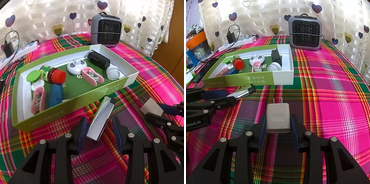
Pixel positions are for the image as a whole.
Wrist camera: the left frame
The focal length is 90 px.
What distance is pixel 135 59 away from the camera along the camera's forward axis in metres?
0.263

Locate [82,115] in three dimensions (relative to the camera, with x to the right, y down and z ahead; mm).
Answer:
(-15, 36, 132)

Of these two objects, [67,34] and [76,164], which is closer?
[76,164]

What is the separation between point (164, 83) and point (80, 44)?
33.3 cm

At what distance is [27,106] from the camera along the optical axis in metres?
0.130

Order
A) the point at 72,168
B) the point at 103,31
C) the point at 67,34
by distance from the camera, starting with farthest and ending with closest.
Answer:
the point at 67,34
the point at 103,31
the point at 72,168

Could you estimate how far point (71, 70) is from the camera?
178 mm

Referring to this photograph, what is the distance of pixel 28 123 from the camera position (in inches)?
3.49

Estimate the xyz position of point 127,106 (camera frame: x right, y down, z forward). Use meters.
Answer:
(0.063, 0.026, 0.146)

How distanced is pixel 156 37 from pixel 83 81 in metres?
0.884

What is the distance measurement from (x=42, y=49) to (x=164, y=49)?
1055 mm

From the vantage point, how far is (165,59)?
0.639 metres

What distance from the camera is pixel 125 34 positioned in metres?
0.543

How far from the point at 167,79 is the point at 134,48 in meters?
0.217

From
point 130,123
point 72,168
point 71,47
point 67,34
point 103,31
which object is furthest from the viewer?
point 67,34

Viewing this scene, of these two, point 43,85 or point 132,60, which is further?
point 132,60

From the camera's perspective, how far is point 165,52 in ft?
1.992

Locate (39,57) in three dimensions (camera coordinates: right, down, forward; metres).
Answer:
(-0.180, -0.120, 0.243)

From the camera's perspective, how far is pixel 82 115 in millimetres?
131

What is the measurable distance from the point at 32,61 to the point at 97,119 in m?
0.275

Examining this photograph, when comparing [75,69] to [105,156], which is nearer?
[105,156]

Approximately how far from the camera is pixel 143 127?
0.120 metres

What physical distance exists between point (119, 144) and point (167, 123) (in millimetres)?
83
